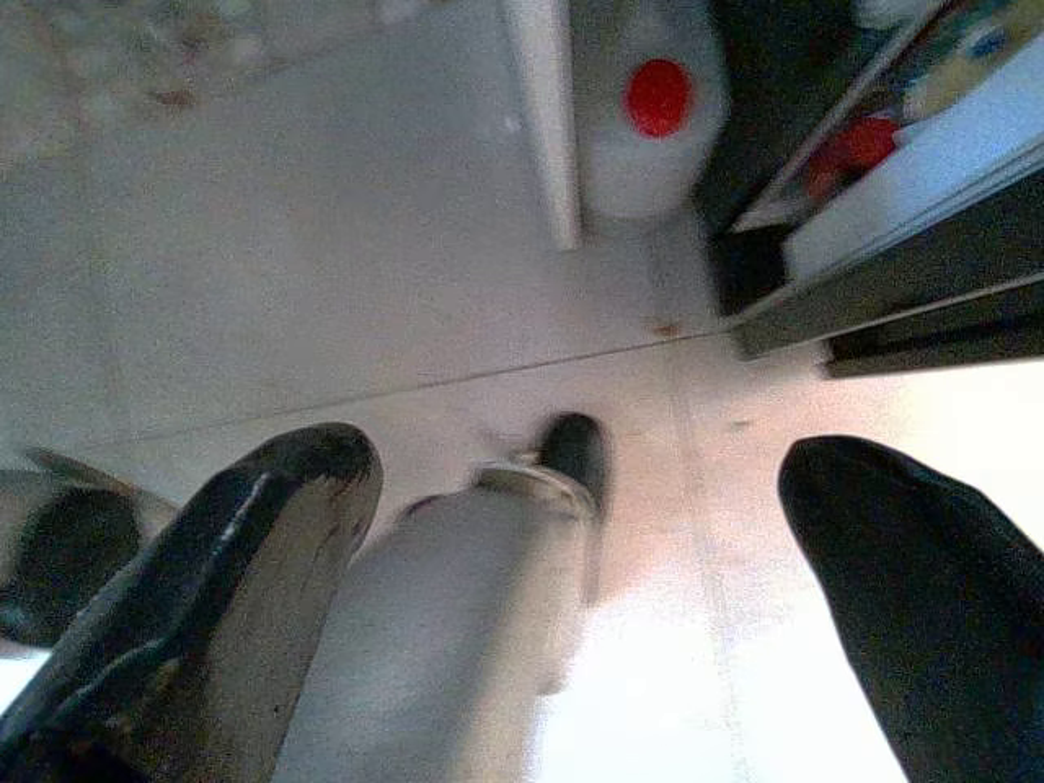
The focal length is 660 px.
Q: For a two-finger grasp, how wide is the red cap at pixel (653, 98)?
A: approximately 4.2 cm
Q: What depth does the camera see the red cap at pixel (653, 98) at?
A: approximately 40.1 cm
